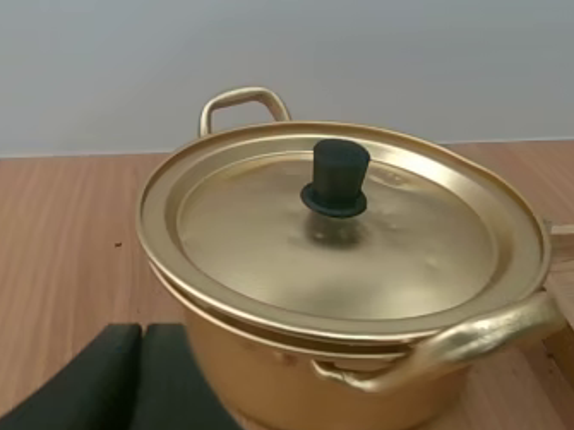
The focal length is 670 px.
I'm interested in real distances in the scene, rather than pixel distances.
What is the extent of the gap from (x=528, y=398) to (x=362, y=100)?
25.0 cm

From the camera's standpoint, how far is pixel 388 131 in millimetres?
356

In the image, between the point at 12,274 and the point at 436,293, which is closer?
the point at 436,293

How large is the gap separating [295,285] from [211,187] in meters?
0.08

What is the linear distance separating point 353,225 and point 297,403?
74 millimetres

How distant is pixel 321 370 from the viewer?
0.779ft

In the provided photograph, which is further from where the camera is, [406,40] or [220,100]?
[406,40]

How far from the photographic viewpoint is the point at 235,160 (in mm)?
336

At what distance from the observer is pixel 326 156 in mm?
277

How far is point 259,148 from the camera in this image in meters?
0.34

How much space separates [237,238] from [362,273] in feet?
0.17

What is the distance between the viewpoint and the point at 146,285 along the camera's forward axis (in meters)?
0.36

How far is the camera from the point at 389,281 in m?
0.26

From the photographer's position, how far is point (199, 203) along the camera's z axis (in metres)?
0.30

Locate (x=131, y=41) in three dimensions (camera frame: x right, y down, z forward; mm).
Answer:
(-107, -119, 445)

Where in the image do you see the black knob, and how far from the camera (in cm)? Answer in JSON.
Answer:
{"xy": [334, 177], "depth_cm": 27.6}

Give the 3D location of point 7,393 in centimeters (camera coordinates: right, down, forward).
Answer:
(-12.6, 8.1, 29.4)

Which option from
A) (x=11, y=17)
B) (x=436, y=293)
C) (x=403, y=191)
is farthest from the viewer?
(x=11, y=17)
